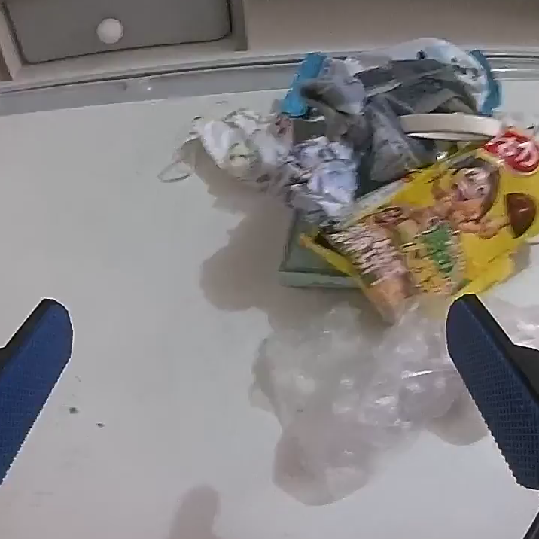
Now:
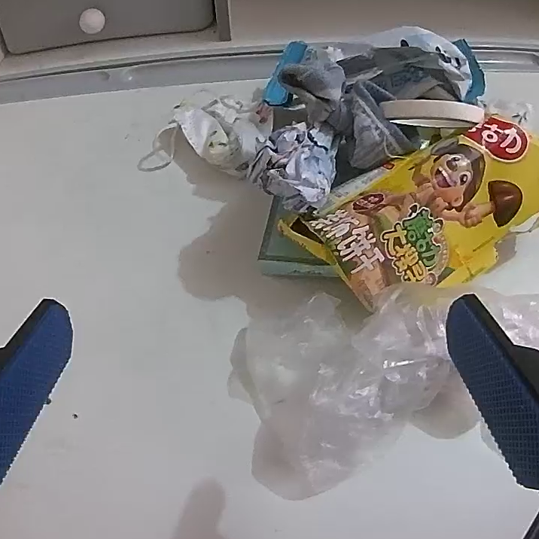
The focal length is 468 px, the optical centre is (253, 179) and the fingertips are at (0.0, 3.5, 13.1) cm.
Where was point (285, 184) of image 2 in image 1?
[308, 199]
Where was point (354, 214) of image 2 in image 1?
[374, 227]
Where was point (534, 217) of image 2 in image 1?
out of view
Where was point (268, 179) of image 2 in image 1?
[291, 193]
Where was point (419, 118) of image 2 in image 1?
[437, 131]
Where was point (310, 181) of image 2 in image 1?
[332, 196]
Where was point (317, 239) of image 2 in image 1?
[338, 252]
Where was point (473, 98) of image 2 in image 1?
[488, 109]
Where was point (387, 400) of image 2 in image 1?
[406, 409]
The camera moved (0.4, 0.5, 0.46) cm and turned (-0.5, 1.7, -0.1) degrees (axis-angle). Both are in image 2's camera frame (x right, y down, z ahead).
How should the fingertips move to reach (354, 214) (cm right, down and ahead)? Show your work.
Match in image 1: (374, 227)
Lens distortion: small
With the camera's turn undone = (374, 227) rotated by (0.5, -1.7, 0.1) degrees = (359, 223)
Parallax in y = 223 - 214 = 9 px, too small to triangulate
Estimated depth ≈ 22.5 cm
Right of the camera = (x - centre x) * depth / focal length = (354 - 253) * 22.5 / 468 = 4.9 cm
Down from the camera = (y - centre y) * depth / focal length = (214 - 179) * 22.5 / 468 = 1.7 cm
From the fingertips = (right, down, depth) - fingertips = (4.9, 1.7, 22.5) - (0.0, 3.5, 13.1) = (4.9, -1.8, 9.4) cm
Between the fingers? no
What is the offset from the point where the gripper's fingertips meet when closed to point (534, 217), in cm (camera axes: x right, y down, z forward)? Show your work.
Match in image 1: out of view, so can't triangulate
Estimated depth ≈ 22.6 cm
Right of the camera ≈ 15.6 cm
Down from the camera ≈ 2.1 cm
From the fingertips = (right, down, depth) - fingertips = (15.6, 2.1, 22.6) - (0.0, 3.5, 13.1) = (15.6, -1.4, 9.5) cm
Between the fingers? no
